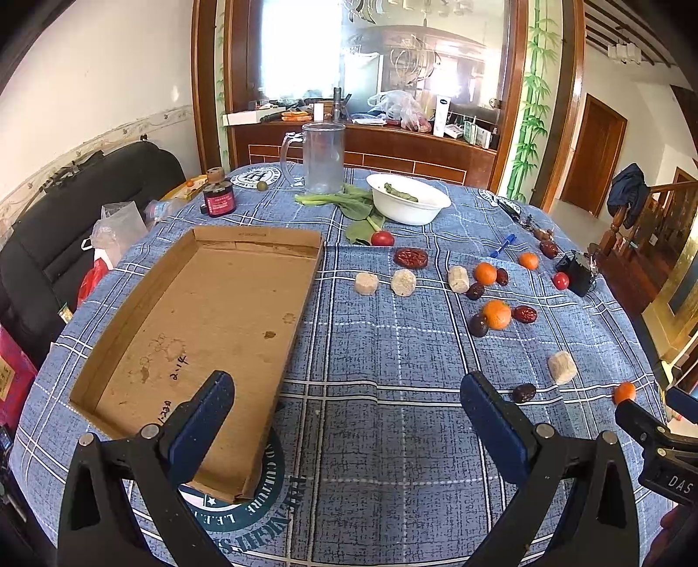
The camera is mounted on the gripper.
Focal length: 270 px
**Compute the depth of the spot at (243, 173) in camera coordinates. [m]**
0.601 m

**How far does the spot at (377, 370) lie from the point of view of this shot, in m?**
0.240 m

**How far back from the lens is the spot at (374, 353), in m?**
0.252 m

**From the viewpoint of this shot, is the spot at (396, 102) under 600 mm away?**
no

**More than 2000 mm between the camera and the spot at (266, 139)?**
no

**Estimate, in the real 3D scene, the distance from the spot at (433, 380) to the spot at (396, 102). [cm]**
102.7 cm

